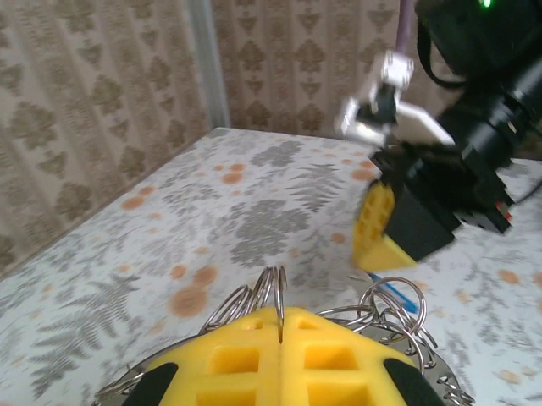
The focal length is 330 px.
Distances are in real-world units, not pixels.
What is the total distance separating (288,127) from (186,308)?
55.4 cm

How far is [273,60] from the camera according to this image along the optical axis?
74.1 centimetres

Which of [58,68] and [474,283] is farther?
[58,68]

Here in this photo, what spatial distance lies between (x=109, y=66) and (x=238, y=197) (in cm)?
33.2

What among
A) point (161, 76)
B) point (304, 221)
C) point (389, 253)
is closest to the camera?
point (389, 253)

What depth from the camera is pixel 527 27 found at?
20.6 cm

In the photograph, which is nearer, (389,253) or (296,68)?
(389,253)

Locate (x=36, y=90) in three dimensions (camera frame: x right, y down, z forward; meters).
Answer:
(-0.353, -0.168, 0.486)

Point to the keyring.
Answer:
(273, 288)

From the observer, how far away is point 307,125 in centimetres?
79.5

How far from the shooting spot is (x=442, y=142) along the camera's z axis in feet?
0.723

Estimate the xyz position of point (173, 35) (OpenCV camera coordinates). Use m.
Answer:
(-0.218, -0.365, 0.708)

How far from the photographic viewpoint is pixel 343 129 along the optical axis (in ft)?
0.708

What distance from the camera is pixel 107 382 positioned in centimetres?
32.0

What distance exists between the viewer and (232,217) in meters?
0.521

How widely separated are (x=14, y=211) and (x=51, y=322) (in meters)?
0.204

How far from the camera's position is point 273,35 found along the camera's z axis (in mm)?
709

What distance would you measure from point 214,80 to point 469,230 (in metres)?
0.654
